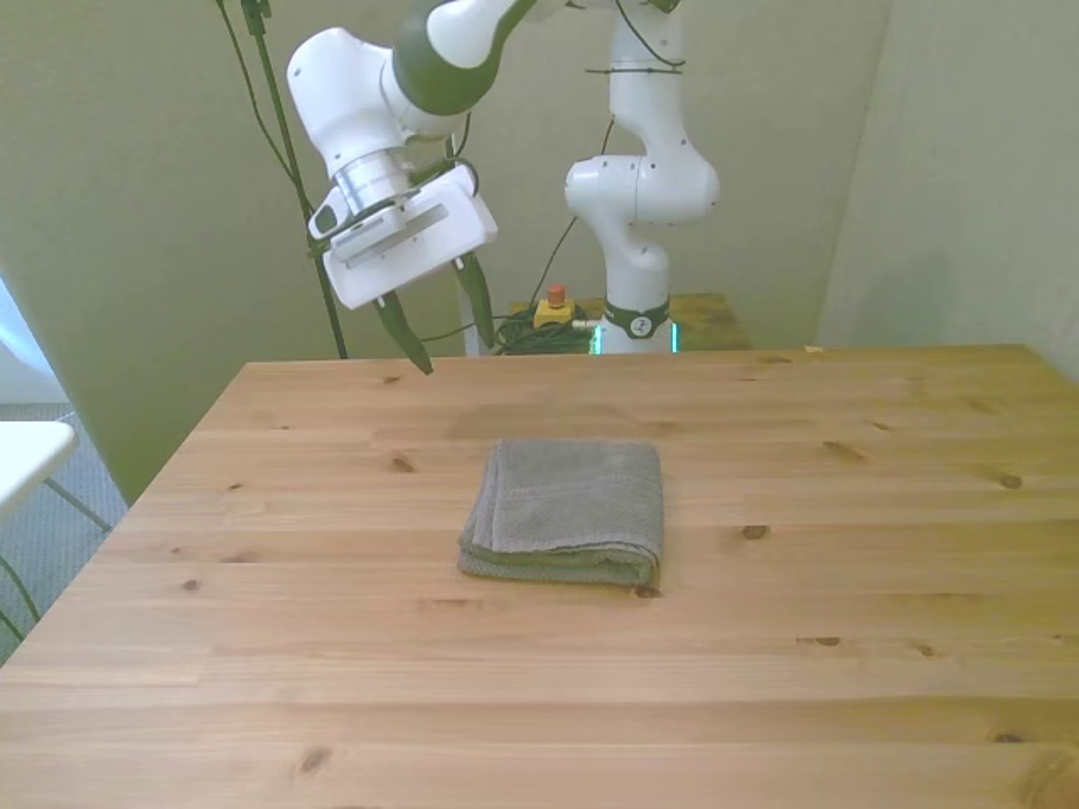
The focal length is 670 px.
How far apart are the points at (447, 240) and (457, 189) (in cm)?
5.1
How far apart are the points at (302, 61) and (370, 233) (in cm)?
16.9
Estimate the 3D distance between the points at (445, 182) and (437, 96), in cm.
7.7
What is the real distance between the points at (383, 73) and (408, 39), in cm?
7.5
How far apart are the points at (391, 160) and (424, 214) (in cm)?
6.0
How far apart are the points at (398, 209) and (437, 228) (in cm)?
4.5
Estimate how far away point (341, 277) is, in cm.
73.3
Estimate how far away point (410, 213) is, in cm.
68.1
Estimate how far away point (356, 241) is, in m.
0.712
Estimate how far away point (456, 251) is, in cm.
67.9
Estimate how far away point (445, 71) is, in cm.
61.0
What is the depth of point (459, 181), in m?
0.661
